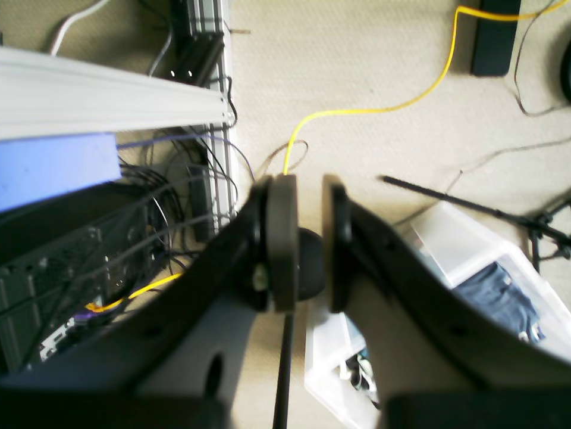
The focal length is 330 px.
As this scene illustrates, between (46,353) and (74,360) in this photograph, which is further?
(46,353)

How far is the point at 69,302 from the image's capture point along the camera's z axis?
1.882ft

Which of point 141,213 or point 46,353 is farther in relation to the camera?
point 141,213

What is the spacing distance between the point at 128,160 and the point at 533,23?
1023mm

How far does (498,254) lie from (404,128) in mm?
379

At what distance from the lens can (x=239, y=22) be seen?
2.446ft

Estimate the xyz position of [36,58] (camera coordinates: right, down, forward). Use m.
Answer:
(-0.168, -0.106, 0.231)

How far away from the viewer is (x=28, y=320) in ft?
1.61

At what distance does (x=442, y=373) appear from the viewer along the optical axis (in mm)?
52

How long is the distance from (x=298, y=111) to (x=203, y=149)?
0.25 m

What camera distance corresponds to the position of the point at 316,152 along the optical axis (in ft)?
2.70

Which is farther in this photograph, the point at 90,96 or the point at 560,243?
the point at 560,243

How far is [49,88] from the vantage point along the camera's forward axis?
24.0cm

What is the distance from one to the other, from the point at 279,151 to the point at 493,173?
554mm

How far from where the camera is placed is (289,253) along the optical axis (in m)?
0.09

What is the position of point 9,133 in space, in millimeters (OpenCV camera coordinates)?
(-172, -51, 213)

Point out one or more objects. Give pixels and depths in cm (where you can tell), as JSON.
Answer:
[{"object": "clear bin", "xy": [460, 256]}, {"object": "blue box", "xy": [21, 170], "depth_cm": 21.6}]

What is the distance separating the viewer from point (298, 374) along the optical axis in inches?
38.98
